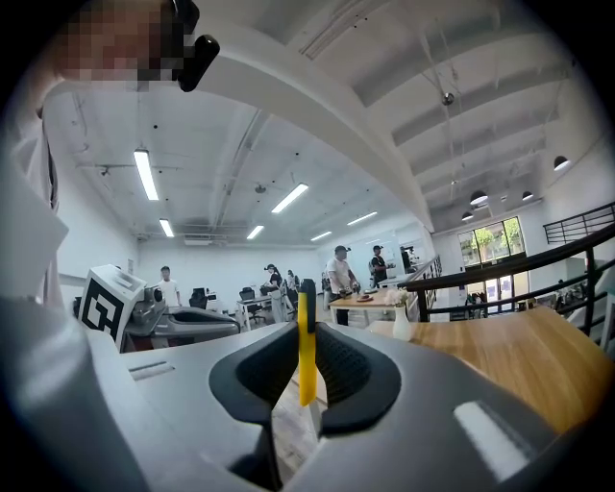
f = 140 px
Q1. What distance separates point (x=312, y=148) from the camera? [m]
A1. 2.587 m.

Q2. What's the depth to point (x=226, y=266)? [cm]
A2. Roughly 500.1 cm from the viewpoint.

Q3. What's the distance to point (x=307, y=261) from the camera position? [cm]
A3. Approximately 675.7 cm.

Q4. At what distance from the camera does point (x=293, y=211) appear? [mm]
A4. About 5241 mm from the camera.

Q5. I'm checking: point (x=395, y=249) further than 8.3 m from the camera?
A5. nope

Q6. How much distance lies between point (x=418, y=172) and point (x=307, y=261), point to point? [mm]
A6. Roughly 5478 mm in a straight line.

